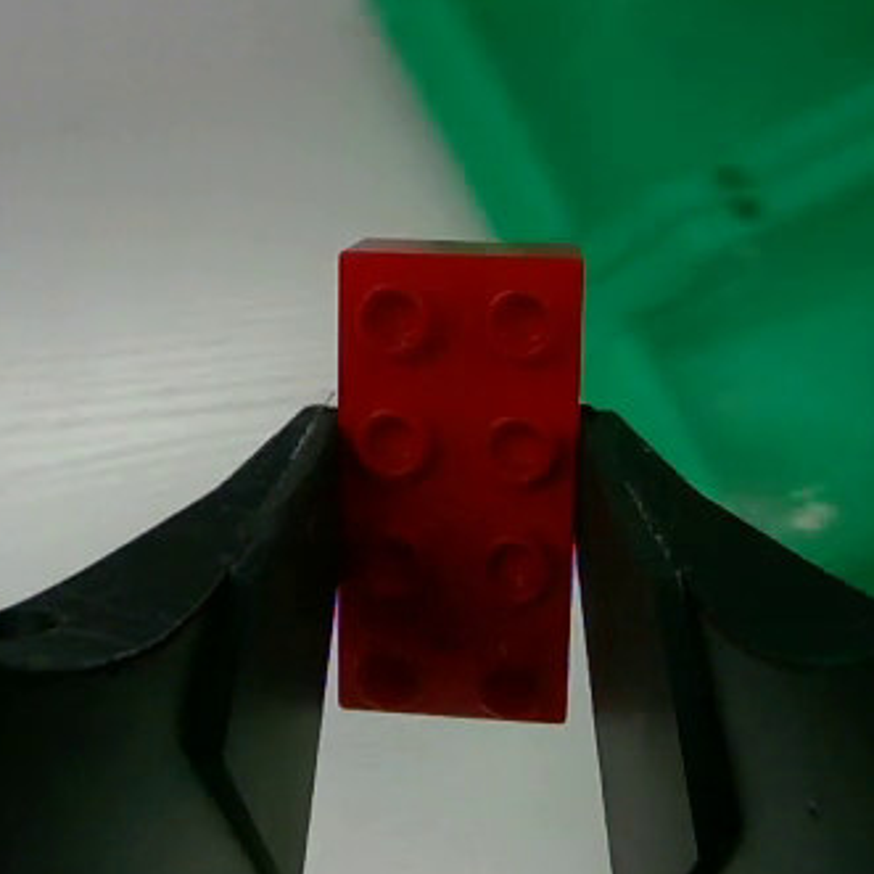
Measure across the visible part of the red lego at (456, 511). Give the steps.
Physical size ≈ 6.2 cm
Edges: (452, 713), (462, 243)
Apparent size = √((462 − 452)² + (713 − 243)²) = 470 px
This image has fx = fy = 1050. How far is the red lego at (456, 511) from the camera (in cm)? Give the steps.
Depth = focal length × physical size / apparent size = 1050 × 6.2 / 470 = 13.9 cm
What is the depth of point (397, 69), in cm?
35.6
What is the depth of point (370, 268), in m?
0.133
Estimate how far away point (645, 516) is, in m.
0.100
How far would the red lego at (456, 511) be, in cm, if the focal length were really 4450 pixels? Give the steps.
Depth = focal length × physical size / apparent size = 4450 × 6.2 / 470 = 58.7 cm
